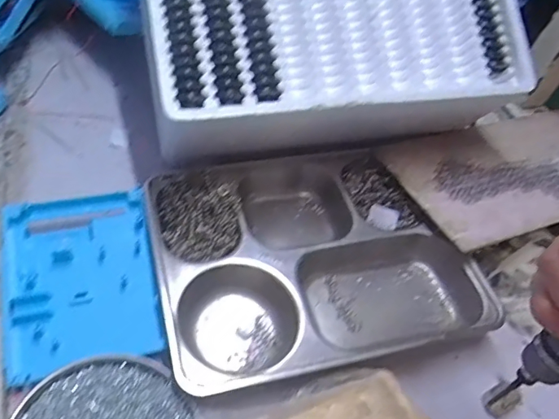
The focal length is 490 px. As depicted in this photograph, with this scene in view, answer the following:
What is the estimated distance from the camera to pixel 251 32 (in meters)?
0.43

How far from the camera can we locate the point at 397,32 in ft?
1.54

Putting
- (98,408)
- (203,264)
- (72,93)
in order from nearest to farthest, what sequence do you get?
(98,408) → (203,264) → (72,93)

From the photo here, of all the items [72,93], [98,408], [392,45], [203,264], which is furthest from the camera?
[72,93]

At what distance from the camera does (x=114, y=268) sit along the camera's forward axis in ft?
1.39

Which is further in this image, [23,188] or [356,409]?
[23,188]

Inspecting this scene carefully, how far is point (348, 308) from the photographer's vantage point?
0.46m

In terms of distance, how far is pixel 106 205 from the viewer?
451mm

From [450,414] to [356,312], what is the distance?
0.11 meters

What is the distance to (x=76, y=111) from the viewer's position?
1.843 ft

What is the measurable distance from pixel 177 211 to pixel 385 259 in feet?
0.69

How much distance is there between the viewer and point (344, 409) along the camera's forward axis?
1.217ft

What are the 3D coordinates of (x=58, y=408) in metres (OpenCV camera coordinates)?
(-0.162, 0.145, 0.347)

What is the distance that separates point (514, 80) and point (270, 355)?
13.38 inches

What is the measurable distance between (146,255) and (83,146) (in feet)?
0.59

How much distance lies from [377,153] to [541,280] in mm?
321

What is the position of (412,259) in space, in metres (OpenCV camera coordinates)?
(0.129, 0.049, 0.495)

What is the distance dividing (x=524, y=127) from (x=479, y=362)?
0.30 m

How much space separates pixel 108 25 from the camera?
553 mm

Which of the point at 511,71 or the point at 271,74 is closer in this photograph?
the point at 271,74

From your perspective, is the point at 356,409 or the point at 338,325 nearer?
the point at 356,409

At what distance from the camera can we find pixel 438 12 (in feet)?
1.61

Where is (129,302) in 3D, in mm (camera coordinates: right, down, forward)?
(-127, 79, 408)
